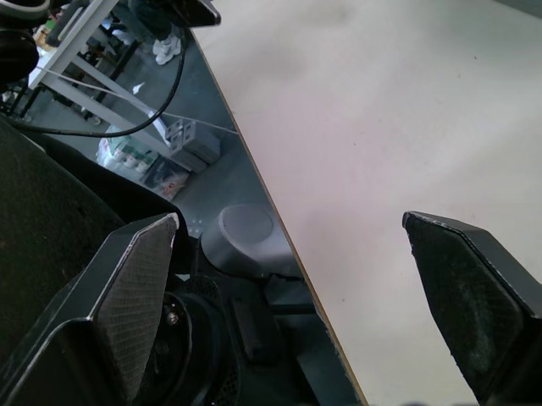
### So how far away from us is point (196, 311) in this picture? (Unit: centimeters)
24.8

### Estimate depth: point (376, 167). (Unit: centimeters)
18.0

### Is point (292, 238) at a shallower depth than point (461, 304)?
nope

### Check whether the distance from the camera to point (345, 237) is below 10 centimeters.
nope

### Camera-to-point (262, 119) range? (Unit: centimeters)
25.4

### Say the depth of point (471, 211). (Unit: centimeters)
14.0

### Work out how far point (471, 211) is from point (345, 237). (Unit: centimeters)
5.7

